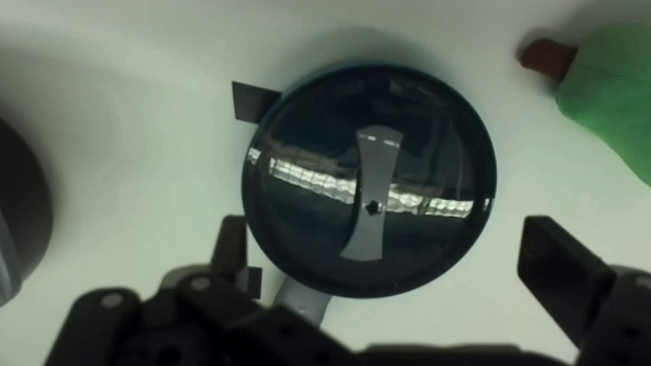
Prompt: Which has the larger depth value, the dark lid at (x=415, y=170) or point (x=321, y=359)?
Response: the dark lid at (x=415, y=170)

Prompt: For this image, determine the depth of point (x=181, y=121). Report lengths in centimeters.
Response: roughly 23.6 cm

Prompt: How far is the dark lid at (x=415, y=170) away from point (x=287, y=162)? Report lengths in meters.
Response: roughly 0.054 m

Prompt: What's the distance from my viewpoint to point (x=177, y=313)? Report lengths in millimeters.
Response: roughly 111 mm

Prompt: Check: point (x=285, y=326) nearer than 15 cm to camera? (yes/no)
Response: yes

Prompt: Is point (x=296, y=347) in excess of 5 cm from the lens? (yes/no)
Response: yes

